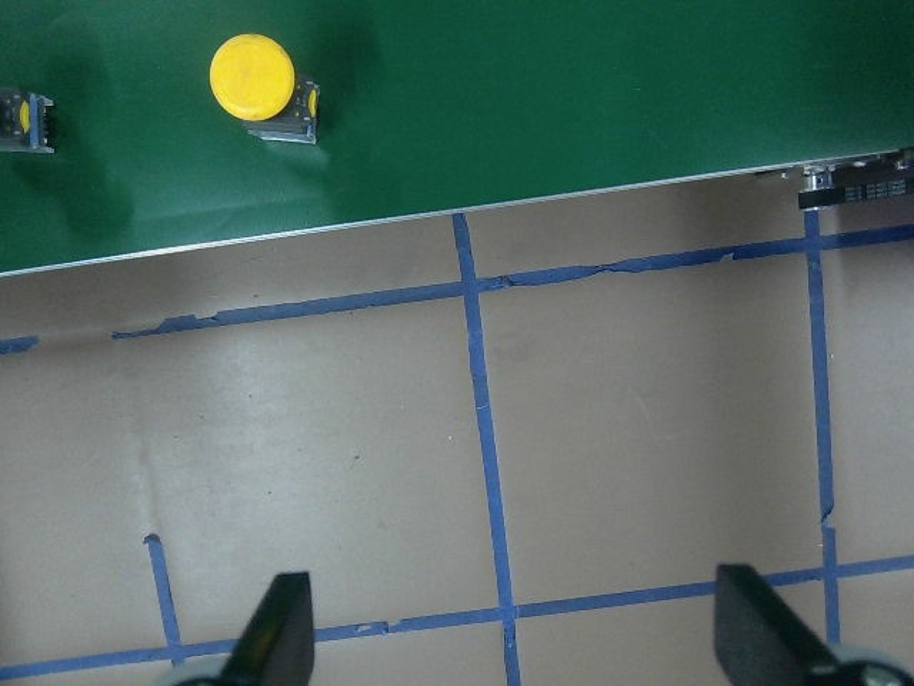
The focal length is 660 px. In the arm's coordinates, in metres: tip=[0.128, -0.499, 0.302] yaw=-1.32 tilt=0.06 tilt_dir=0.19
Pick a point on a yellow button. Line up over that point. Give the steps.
Yellow button: at (252, 72)
Spot straight below the gripper: (477, 401)
Offset right in the image ≈ -0.108 m
Offset up in the image ≈ 0.180 m
Image right, in the arm's axes = (cos(yaw), sin(yaw)) = (cos(-1.32), sin(-1.32)) = (0.248, -0.969)
Image up, in the arm's axes = (-sin(yaw), cos(yaw)) = (0.969, 0.248)
Move = offset right × image right + offset up × image up = -0.108 × (0.248, -0.969) + 0.180 × (0.969, 0.248) = (0.148, 0.149) m
Target = tip + move = (0.128, -0.499) + (0.148, 0.149) = (0.276, -0.350) m
Distance to move = √(0.148² + 0.149²) = 0.210 m
Lined up to begin with (within 0.02 m)? 0.210 ≥ 0.02, so no
